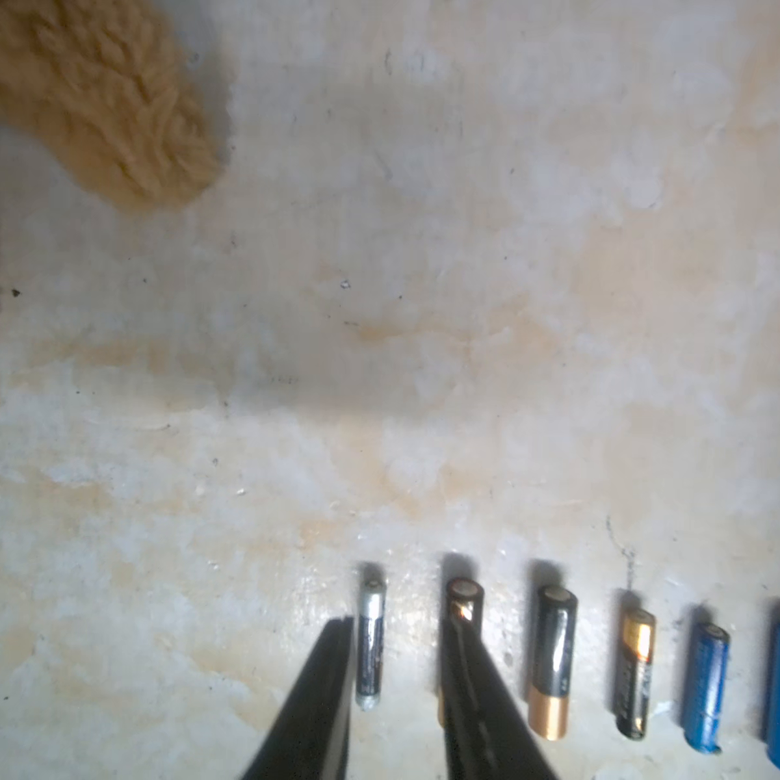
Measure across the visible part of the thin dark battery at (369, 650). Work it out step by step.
Actual size ≈ 4.7 cm
Edge pixels: (366, 710), (373, 579)
Size in the image = √((373 - 366)² + (710 - 579)²) = 131 px
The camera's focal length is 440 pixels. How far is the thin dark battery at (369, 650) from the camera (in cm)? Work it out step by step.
Distance = focal length × actual size / size in the image = 440 × 4.7 / 131 = 15.8 cm
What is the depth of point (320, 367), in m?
0.157
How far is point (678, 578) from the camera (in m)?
0.162
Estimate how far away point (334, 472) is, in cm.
16.0
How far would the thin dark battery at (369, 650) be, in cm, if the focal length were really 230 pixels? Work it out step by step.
Distance = focal length × actual size / size in the image = 230 × 4.7 / 131 = 8.3 cm
